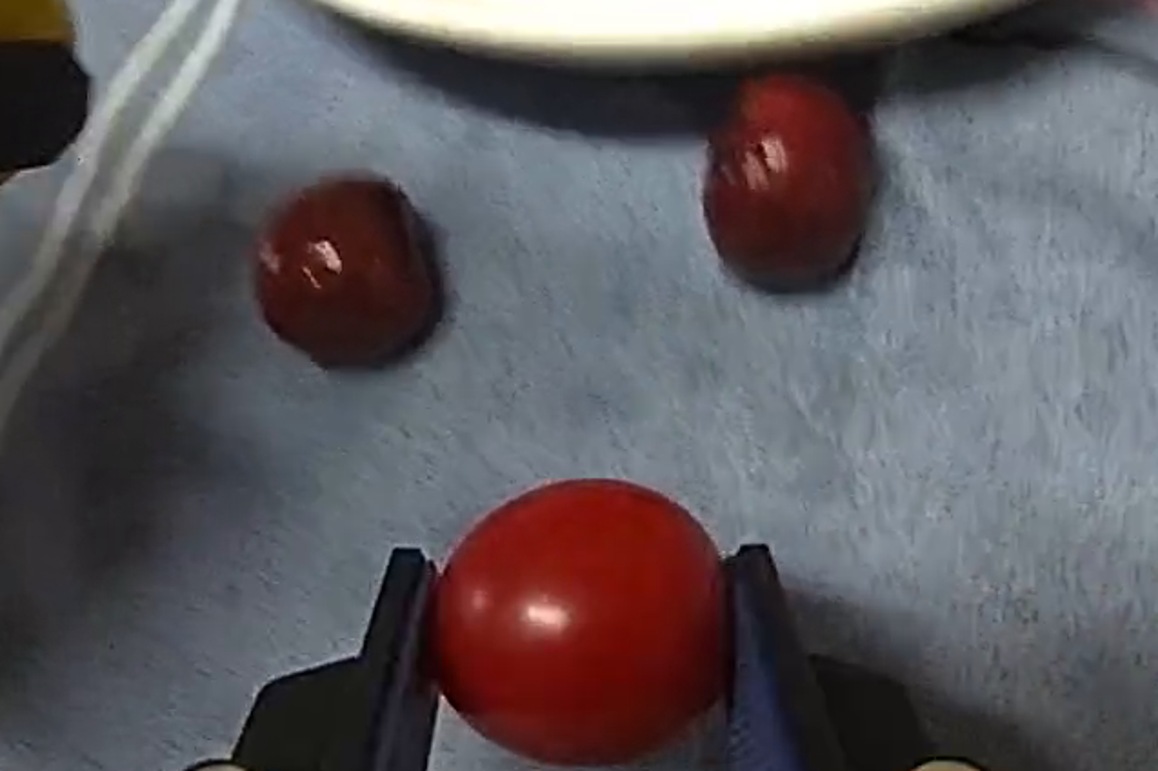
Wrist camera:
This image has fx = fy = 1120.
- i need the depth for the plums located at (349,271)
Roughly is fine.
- 0.17 meters.
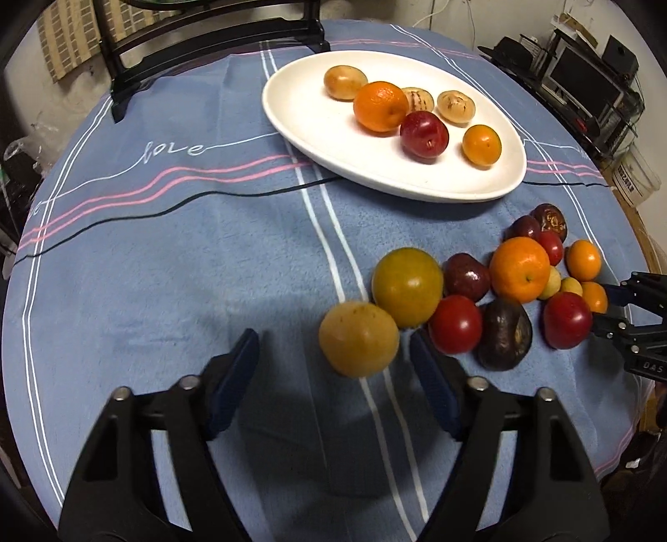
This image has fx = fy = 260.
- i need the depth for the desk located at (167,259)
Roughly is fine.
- 0.14 meters.
